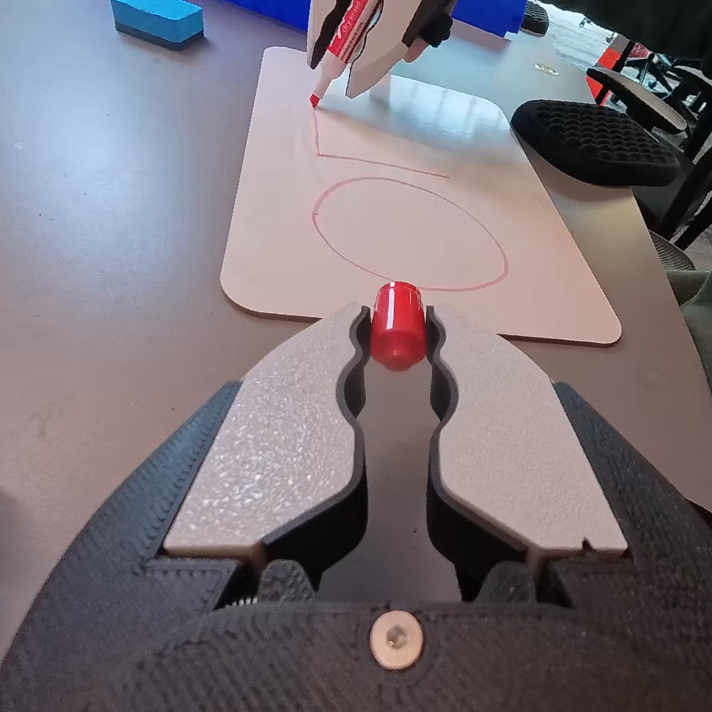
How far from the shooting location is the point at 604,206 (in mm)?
351

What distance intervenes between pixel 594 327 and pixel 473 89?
1.096 ft

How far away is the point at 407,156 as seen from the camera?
325mm

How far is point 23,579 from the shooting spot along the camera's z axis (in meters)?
0.135

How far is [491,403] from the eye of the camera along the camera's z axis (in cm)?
8.8

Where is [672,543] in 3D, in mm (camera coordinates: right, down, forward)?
(47, 27, 61)

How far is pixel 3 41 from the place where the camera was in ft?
0.993

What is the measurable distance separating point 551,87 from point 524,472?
0.614 metres

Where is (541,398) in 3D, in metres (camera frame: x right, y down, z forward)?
(0.039, 0.009, 0.088)

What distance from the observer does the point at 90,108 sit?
27.8cm

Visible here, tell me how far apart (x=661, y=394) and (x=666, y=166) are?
0.303 metres

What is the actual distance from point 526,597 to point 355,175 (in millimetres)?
283

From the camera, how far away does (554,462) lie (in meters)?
0.074

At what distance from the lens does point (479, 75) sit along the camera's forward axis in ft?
1.578

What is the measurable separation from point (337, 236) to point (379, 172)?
0.273 ft

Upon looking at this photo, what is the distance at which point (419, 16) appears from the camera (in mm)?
284

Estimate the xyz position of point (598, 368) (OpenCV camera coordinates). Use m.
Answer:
(0.135, 0.007, 0.231)

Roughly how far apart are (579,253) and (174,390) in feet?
0.885
